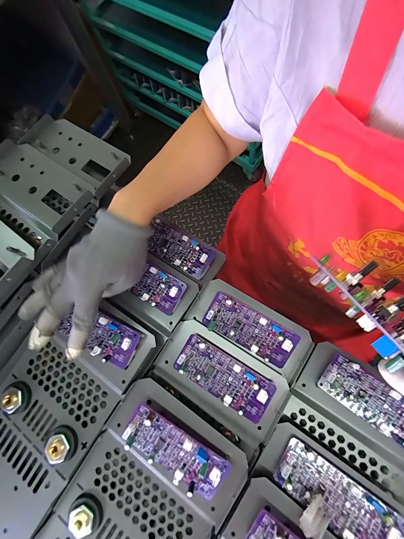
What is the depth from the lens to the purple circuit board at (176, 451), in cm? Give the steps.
Opposite edges: (127, 423), (218, 487)
True size parallel to the image plane ≈ 11.5 cm
Size in the image = √((218 - 127)² + (487 - 423)²) = 111 px
Focal length ≈ 240 px
Distance = focal length · true size / size in the image = 240 · 11.5 / 111 = 24.9 cm
